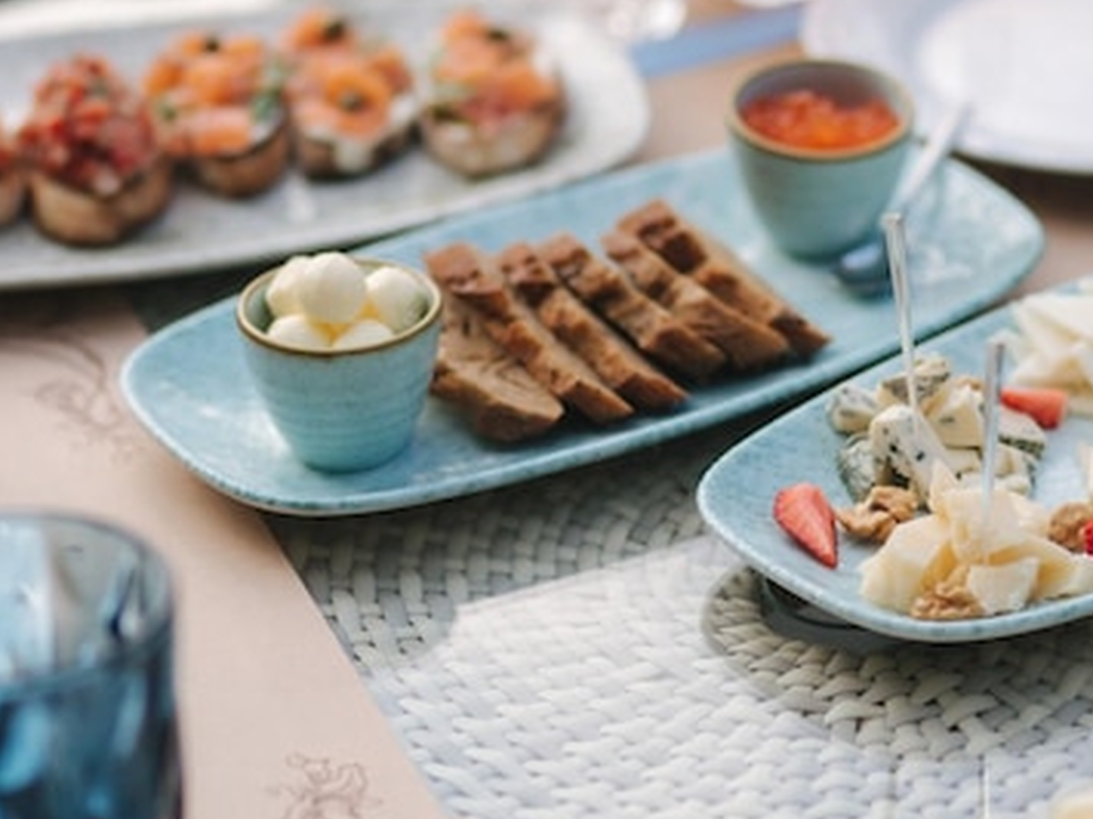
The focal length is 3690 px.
Query: Which sits closer to the camera, the toasted bread slice at (x=721, y=272) or the blue textured drinking glass at (x=32, y=792), in this frame? Reply in plain English.
Result: I'd say the blue textured drinking glass.
Query: Estimate the real-world distance between the blue ceramic serving plate at (x=454, y=454) and the blue textured drinking glass at (x=32, y=792). Measure in centimeters. A rough figure will do. Reply in plain English.
Result: The distance is about 30 centimeters.
Query: Could you estimate how far the blue ceramic serving plate at (x=454, y=454) is from the camera (centimeters)? A rough figure will do. Reply in plain English.
Result: The depth is 112 centimeters.
